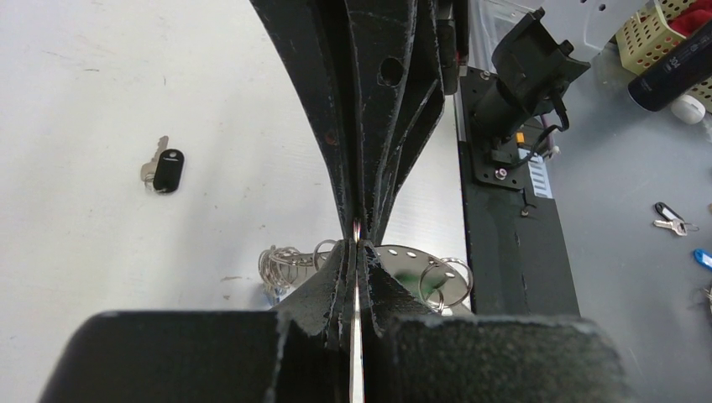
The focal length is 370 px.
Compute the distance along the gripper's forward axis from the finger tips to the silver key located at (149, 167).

16.3 cm

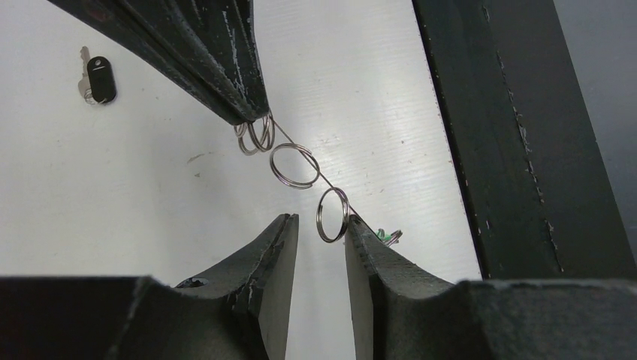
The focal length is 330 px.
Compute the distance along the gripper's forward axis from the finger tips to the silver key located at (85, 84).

19.0 cm

